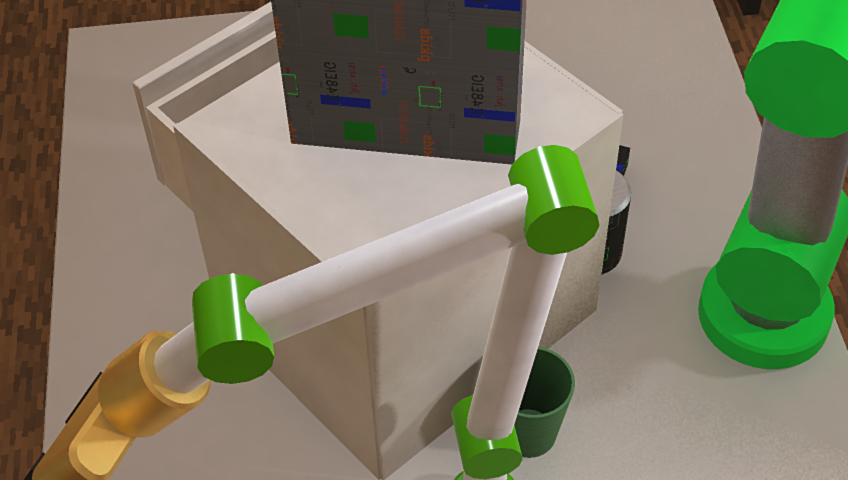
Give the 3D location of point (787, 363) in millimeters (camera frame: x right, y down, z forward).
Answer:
(379, 129, 1410)

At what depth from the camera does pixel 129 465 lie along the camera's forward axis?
1364 mm

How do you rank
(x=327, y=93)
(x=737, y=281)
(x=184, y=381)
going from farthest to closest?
(x=737, y=281) > (x=327, y=93) > (x=184, y=381)

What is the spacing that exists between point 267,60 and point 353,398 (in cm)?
35.8

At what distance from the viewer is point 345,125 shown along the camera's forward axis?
46.80 inches

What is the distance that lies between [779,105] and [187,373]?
55.1 cm

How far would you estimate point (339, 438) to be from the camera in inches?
54.05

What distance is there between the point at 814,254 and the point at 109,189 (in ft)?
2.65

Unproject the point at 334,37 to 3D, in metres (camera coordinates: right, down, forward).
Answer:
(-0.073, -0.166, 1.108)

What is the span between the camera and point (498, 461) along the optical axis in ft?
3.90

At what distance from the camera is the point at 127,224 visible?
1.56 meters

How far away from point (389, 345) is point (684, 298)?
1.425ft

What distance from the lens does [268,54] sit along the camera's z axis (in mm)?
1366

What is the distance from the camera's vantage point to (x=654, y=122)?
1647 mm

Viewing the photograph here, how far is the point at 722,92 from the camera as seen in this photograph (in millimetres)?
1676

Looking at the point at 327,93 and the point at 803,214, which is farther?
the point at 803,214

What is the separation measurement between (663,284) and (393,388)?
0.40 metres

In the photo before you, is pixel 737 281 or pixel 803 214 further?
pixel 737 281

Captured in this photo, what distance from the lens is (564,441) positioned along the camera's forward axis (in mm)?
1372

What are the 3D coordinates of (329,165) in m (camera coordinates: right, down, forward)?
(-0.084, -0.066, 1.202)

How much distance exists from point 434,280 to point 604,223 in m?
0.25

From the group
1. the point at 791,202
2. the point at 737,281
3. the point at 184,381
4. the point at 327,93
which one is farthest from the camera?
the point at 737,281

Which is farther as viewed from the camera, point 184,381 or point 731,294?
point 731,294
